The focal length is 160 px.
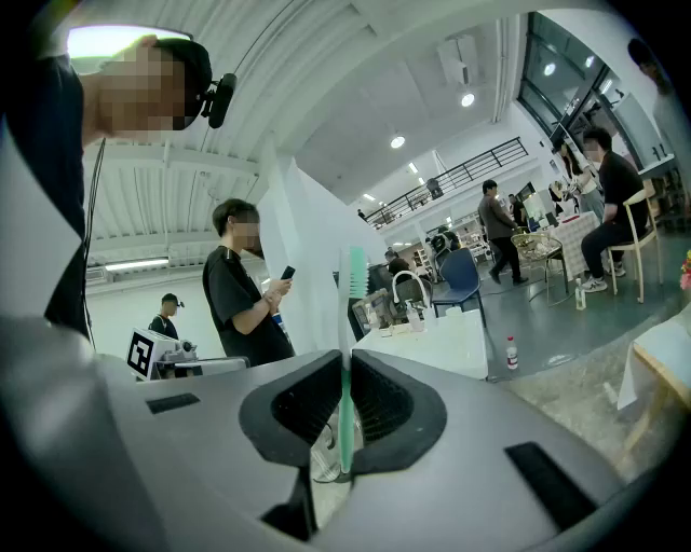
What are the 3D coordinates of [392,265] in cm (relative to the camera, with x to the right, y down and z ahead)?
(89.5, -13.0, 314.0)

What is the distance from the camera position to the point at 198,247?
2.751 m

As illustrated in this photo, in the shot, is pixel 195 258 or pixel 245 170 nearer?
pixel 245 170

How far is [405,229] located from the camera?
6.489 m

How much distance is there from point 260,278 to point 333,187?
204.28 inches

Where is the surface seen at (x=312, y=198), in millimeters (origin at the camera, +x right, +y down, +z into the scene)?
(-680, -1454, 3027)

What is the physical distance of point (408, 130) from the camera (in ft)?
14.615

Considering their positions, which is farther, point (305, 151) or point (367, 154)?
point (367, 154)

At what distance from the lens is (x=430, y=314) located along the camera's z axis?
805 millimetres

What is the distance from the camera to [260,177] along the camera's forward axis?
160.6 centimetres

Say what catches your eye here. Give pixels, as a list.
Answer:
- slim mint-green toothbrush (346, 325)

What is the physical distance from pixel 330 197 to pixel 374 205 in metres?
4.281

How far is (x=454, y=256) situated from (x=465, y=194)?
5253mm

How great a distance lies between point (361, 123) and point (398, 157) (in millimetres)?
2294

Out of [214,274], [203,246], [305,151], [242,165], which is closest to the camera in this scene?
[214,274]

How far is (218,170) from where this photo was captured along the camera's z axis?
1311mm

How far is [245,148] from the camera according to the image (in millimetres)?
1376

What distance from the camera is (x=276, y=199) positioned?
4.432 ft
